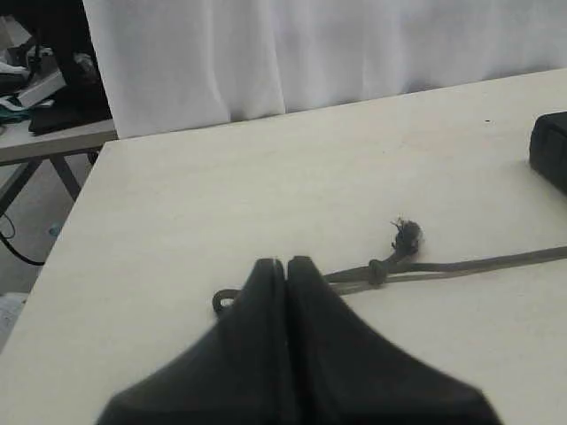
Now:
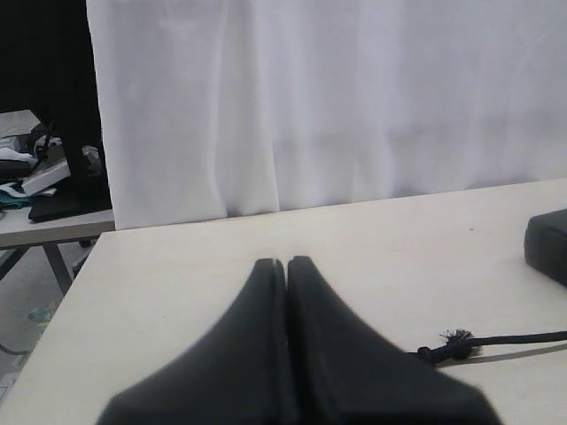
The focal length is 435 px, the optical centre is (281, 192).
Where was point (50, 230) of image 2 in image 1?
[53, 142]
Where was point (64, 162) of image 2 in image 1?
[58, 72]
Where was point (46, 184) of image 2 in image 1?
[43, 96]
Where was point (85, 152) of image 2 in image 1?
[78, 60]
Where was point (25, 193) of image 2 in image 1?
[22, 106]
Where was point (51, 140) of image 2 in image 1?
[42, 50]
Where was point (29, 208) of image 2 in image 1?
[29, 121]
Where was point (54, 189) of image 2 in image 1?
[51, 101]
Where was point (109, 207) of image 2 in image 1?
[109, 117]
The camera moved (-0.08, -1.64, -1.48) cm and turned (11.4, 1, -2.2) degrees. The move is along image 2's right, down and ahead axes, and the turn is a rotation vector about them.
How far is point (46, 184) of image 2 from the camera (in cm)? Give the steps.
Match in image 1: (43, 96)
Lens distortion: small
With the camera's turn undone = (43, 96) rotated by (-11.4, -1, 2.2) degrees = (41, 175)
Disparity in y = 175 − 184 = -9 px, too small to triangulate
Depth by eye ≈ 82.8 cm
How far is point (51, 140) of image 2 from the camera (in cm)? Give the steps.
Match in image 1: (42, 50)
Lens distortion: small
With the camera's turn undone = (42, 50) rotated by (-11.4, -1, 2.2) degrees = (47, 131)
Disparity in y = 131 − 140 = -9 px, too small to triangulate
Depth by eye ≈ 103.6 cm
